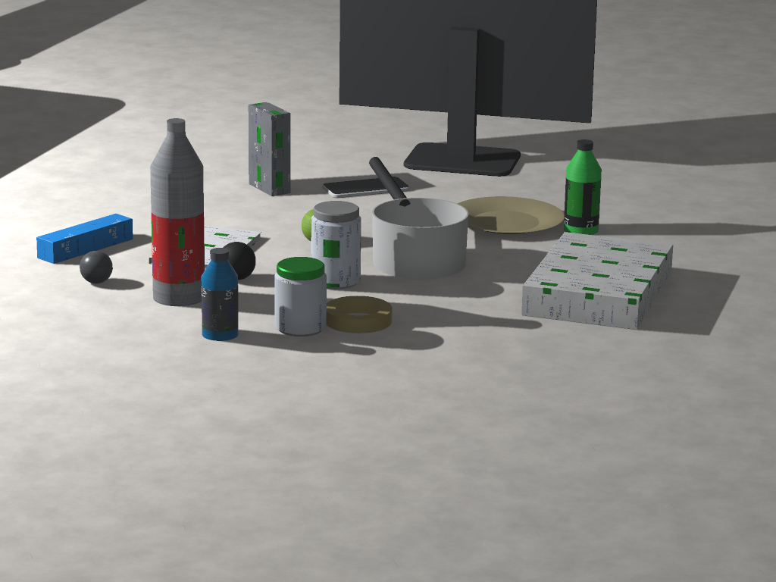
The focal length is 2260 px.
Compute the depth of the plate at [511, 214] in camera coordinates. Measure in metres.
4.28 meters
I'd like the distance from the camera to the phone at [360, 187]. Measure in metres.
4.41 meters
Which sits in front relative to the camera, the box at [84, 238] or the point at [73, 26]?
the box at [84, 238]
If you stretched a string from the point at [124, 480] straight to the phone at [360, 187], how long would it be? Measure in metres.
1.38 meters
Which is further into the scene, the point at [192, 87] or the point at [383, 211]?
the point at [192, 87]
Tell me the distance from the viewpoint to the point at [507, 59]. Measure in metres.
4.52 meters
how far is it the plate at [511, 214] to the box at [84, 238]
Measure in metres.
0.81 meters
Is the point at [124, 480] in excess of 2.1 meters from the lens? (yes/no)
yes
